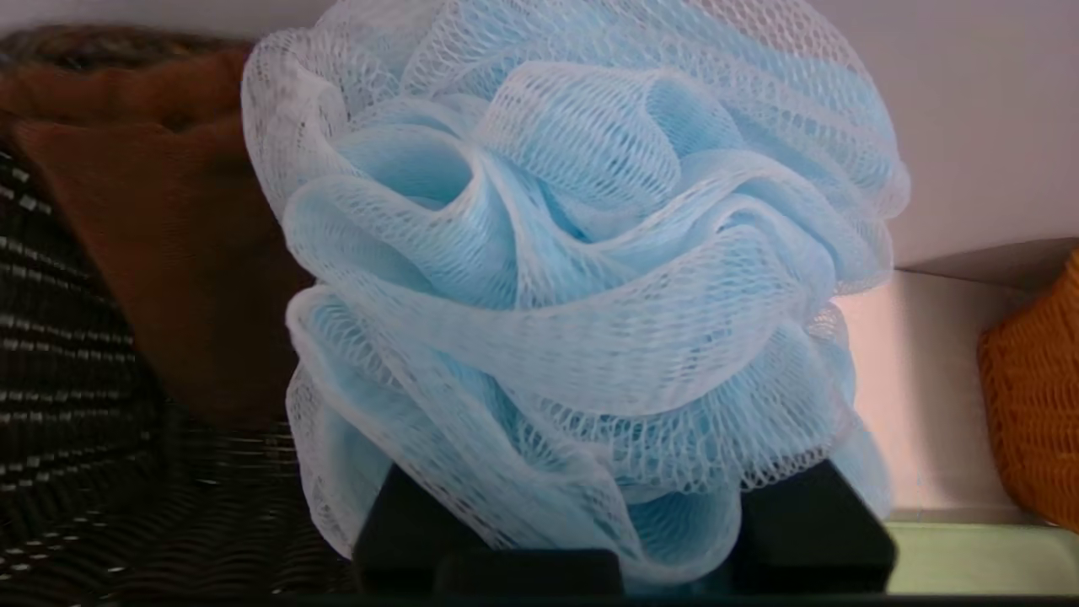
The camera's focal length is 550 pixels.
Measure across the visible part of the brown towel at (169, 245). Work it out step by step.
True span ≈ 12.7 cm
Endpoints: (120, 70), (221, 425)
Span in pixels = √((221 - 120)² + (425 - 70)²) = 369 px
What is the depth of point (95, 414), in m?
0.206
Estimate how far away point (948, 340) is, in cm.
38.9
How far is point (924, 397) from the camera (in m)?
0.371
